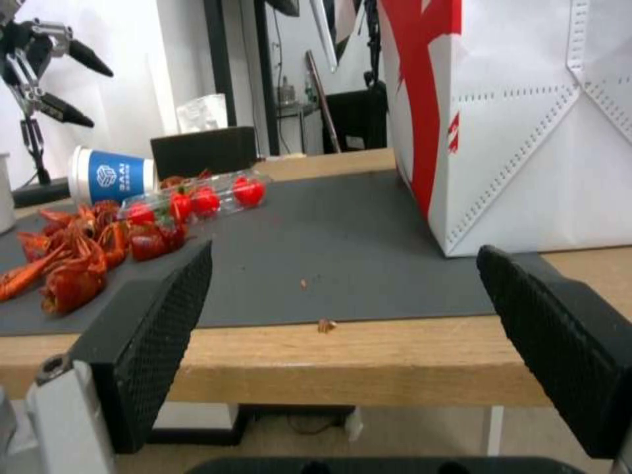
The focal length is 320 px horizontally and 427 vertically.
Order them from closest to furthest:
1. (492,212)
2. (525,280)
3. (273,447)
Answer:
(525,280) < (492,212) < (273,447)

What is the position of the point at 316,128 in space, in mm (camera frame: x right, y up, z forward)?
(-36, 684, 2633)

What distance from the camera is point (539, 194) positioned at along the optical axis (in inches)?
9.52

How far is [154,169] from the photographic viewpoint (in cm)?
59.2

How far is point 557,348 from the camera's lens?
3.32 inches

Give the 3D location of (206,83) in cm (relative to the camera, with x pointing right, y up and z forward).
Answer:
(-35.8, 36.4, 99.0)

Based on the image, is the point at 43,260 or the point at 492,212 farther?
the point at 43,260

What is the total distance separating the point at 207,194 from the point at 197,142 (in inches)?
13.44

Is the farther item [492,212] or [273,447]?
[273,447]

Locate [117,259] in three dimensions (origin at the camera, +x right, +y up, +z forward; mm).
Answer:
(-225, -17, 348)

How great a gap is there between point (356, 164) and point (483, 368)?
51.0 centimetres

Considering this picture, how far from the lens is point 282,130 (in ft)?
6.31

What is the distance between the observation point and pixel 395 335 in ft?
0.64

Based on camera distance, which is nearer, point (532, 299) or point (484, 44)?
point (532, 299)

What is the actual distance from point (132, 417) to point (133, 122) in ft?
3.00

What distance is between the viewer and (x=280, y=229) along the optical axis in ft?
1.25

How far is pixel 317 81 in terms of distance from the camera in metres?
2.59

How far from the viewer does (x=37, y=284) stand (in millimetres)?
328

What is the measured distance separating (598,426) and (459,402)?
10.8 cm

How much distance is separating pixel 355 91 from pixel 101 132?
2034mm

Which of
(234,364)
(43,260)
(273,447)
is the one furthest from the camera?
(273,447)

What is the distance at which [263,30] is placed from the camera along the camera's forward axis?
1328 millimetres

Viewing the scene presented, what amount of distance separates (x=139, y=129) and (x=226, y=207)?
529 millimetres
